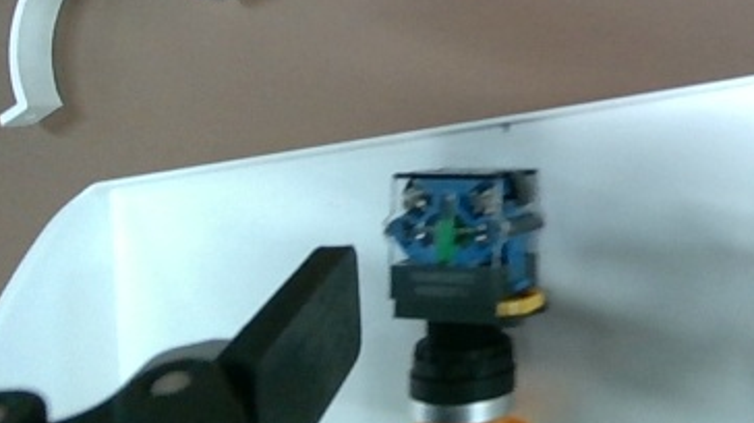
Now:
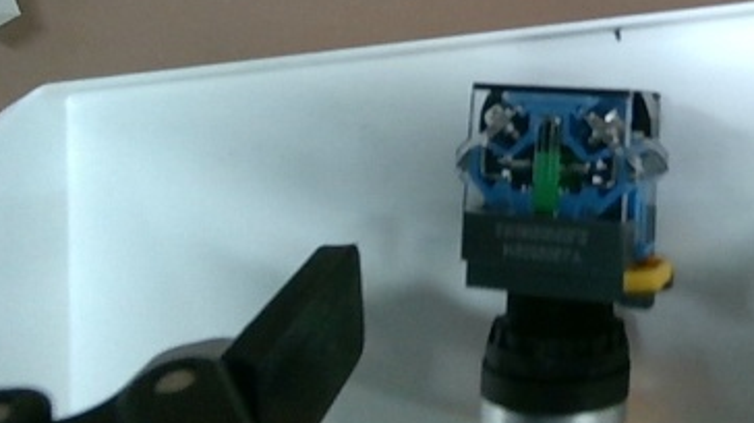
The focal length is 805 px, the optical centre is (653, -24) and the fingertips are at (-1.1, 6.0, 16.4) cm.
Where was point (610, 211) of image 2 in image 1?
[487, 259]
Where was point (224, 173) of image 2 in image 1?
[228, 245]
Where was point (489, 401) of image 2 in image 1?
[413, 398]
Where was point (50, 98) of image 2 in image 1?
[98, 193]
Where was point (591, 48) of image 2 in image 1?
[488, 138]
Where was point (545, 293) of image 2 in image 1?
[448, 319]
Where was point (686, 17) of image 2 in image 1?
[553, 114]
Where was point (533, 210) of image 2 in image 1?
[437, 261]
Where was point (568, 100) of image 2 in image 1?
[458, 183]
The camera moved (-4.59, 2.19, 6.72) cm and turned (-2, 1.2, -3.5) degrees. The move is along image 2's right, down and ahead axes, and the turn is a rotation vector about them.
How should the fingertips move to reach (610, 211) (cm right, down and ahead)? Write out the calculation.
In image 1: (487, 259)
Lens distortion: small
Without the rotation = (487, 259) rotated by (2, -1.2, 3.5) degrees = (455, 218)
Parallax in x = 455 − 610 = -155 px
Pixels from centre = 455 − 653 = -198 px
Depth = (focal length × move right − pixels from centre × move ahead) ÷ parallax = (805 × (-4.59) − (-198) × 6.72) ÷ (-155) = (-3694.95 − (-1330.56)) ÷ (-155) = -2364.39 ÷ (-155) = 15.3 cm
Right of the camera = (x − centre x) × depth ÷ focal length = (610 − 653) × 15.3 ÷ 805 = -0.8 cm
Down from the camera = (y − centre y) × depth ÷ focal length = (211 − (-24)) × 15.3 ÷ 805 = 4.5 cm
From the fingertips = (right, down, depth) − fingertips = (-0.8, 4.5, 15.3) − (-1.1, 6.0, 16.4) = (0.3, -1.5, -1.1) cm
Is that point where the fingertips would close? maybe
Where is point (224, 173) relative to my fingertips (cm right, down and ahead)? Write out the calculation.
In image 1: (228, 245)
Lens distortion: small, but the point shifts too little to triangulate reliably
Depth ≈ 20.2 cm
Right of the camera = (x − centre x) × depth ÷ focal length = (224 − 653) × 20.2 ÷ 805 = -10.8 cm
Down from the camera = (y − centre y) × depth ÷ focal length = (173 − (-24)) × 20.2 ÷ 805 = 4.9 cm
From the fingertips = (right, down, depth) − fingertips = (-10.8, 4.9, 20.2) − (-1.1, 6.0, 16.4) = (-9.7, -1.1, 3.8) cm
Is that point where the fingertips would close? no
